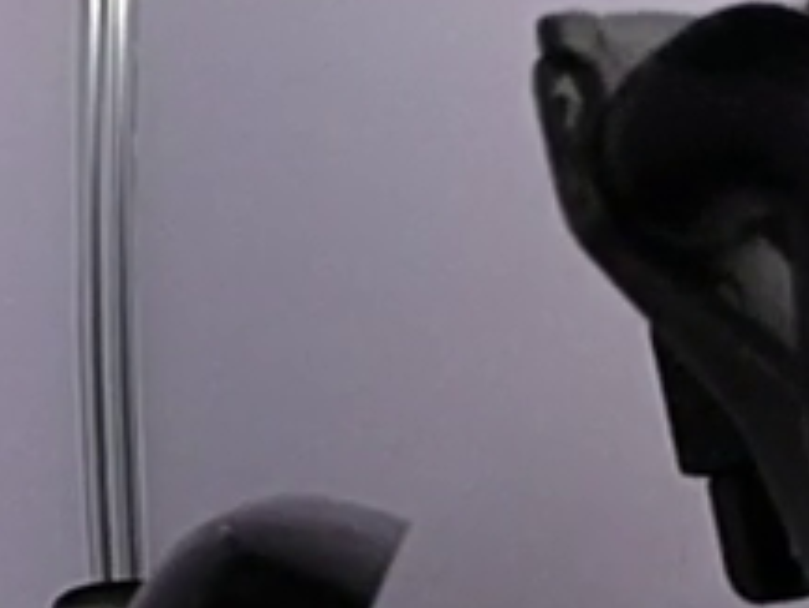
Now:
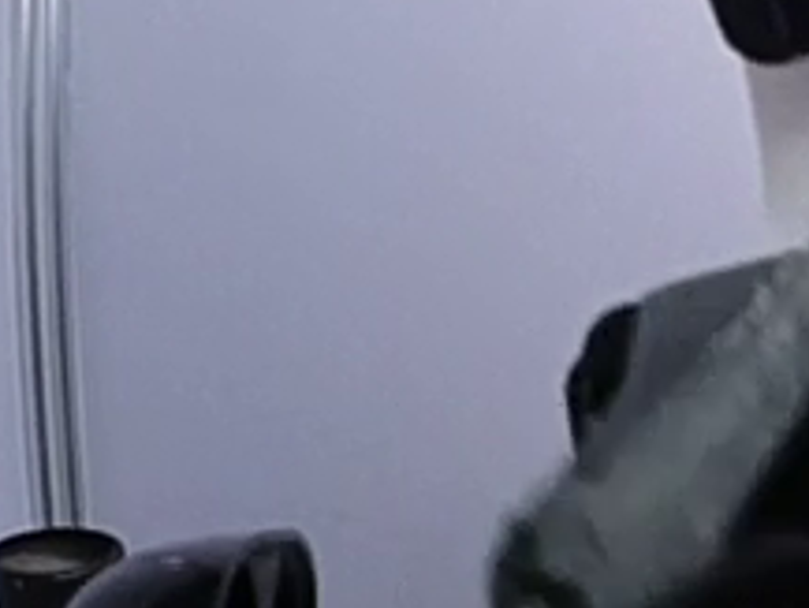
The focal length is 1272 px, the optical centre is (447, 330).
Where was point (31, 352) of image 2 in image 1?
[94, 409]
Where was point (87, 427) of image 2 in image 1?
[149, 485]
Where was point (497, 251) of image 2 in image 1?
[564, 312]
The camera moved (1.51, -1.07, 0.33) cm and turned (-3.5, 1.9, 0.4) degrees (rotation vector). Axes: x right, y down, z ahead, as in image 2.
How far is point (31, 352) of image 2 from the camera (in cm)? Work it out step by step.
In image 1: (94, 409)
Lens distortion: too large to triangulate
Depth ≈ 91.2 cm
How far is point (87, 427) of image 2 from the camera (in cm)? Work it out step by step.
In image 1: (149, 485)
Lens distortion: too large to triangulate
Depth ≈ 93.3 cm
